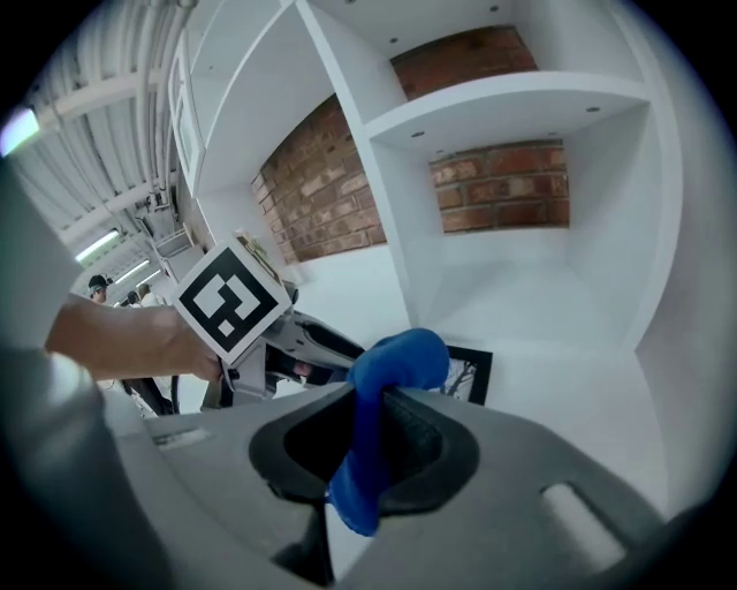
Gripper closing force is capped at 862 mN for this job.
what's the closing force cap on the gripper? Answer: It's capped at 862 mN.
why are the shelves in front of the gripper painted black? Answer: They aren't black, the shelves are white.
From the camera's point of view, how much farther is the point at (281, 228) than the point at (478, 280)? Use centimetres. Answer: 50.0
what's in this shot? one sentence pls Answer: A gripper holds a soft-looking blue item in front of white shelving with brick-patterned backs, with a hand and a black-and-white square marker to the left.
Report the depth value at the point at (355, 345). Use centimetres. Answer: 21.9
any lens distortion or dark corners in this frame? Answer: Yes, it's a fisheye-style view with curved lines and black corners.
